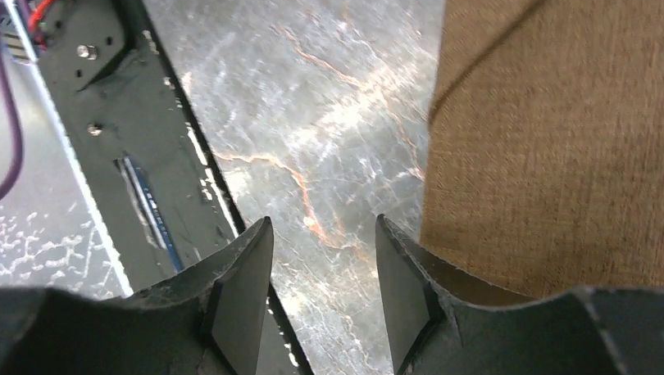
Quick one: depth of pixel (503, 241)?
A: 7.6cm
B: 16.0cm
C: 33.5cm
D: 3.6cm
B
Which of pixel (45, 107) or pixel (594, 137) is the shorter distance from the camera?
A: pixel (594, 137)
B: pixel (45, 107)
A
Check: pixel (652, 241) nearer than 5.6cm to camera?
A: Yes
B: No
B
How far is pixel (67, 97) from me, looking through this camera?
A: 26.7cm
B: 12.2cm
A
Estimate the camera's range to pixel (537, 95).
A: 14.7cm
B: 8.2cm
A
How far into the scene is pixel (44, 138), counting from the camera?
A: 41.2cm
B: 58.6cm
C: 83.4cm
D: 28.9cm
D
